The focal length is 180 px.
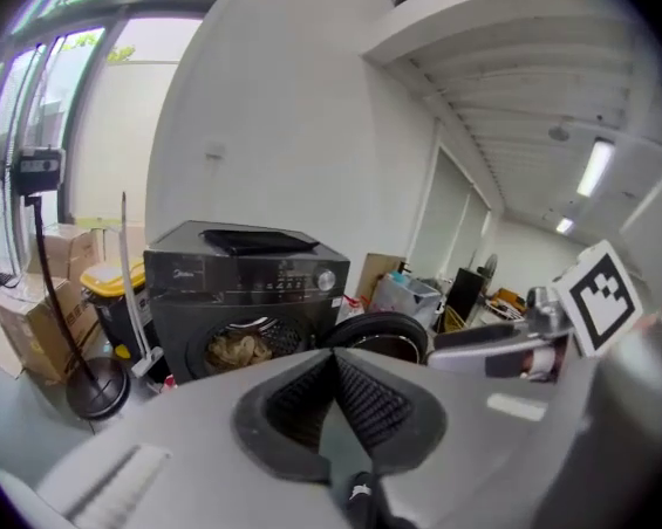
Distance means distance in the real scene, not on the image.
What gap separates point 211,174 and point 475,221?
472.1 centimetres

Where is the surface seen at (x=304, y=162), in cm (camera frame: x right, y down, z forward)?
(-17.2, -67.1, 105.0)

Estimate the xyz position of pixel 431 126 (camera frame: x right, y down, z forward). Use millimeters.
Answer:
(1123, -1524, 1515)

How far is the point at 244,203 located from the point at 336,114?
0.89m

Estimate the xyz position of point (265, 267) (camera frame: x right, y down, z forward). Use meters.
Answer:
(-0.165, 0.007, 0.426)

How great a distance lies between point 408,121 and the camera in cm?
133.2

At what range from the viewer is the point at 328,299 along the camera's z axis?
0.58 metres

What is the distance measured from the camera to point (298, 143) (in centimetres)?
98.6

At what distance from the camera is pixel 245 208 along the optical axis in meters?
0.98

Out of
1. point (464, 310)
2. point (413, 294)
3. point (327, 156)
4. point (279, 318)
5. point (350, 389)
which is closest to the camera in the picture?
point (350, 389)

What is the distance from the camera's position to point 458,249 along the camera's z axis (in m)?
3.30

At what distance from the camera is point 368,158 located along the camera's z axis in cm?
127.5

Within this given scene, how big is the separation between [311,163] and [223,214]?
65.2cm

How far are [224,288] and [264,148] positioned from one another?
0.92 m

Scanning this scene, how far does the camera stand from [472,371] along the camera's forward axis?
109 millimetres

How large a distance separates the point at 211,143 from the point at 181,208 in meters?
0.41

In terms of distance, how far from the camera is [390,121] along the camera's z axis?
48.80 inches

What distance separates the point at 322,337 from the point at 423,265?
8.154 ft

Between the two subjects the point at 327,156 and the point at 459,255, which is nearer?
the point at 327,156

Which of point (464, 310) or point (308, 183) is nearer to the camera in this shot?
point (308, 183)

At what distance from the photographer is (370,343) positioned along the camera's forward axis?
59.0 centimetres

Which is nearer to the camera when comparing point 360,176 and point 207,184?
point 207,184

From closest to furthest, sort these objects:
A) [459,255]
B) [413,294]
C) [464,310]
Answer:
[413,294] → [464,310] → [459,255]
